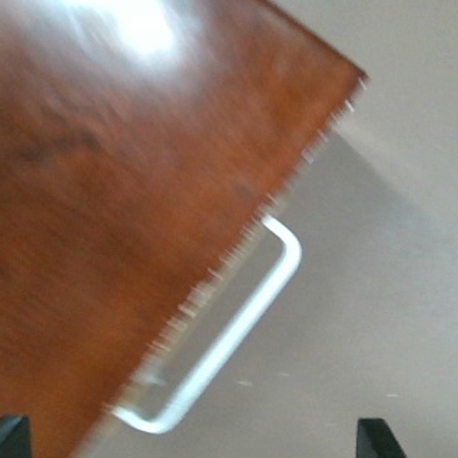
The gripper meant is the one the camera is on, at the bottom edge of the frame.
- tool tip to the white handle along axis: 20.7 cm
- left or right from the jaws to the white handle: left
